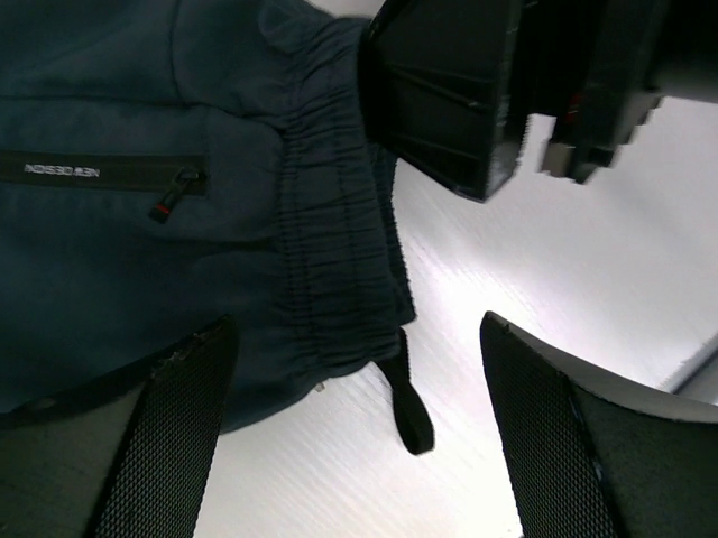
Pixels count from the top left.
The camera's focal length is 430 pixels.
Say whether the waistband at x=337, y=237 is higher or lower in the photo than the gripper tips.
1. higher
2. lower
1.
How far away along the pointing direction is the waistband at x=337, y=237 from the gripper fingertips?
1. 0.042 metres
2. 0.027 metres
1.
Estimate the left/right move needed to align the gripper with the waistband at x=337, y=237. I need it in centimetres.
1.1 centimetres to the left
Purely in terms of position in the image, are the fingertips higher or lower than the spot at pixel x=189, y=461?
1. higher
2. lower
1.
